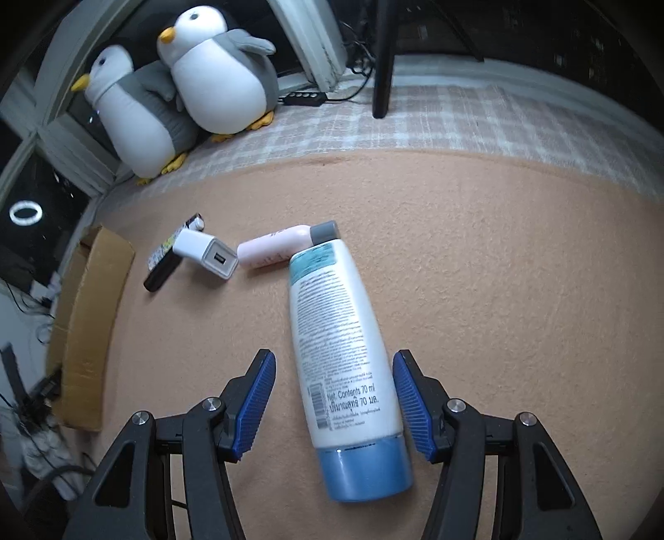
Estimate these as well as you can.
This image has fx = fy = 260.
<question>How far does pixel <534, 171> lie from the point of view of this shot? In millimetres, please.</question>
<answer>Approximately 145 millimetres.</answer>
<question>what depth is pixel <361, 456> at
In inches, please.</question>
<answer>3.5 inches.</answer>
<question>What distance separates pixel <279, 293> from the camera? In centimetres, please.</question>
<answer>17.3 centimetres from the camera.</answer>
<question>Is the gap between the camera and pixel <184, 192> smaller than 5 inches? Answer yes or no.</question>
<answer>No.</answer>
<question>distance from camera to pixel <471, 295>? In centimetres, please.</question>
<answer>Close to 13.3 centimetres.</answer>
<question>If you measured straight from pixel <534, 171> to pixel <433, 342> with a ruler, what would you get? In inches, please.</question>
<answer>Best guess: 6.6 inches.</answer>
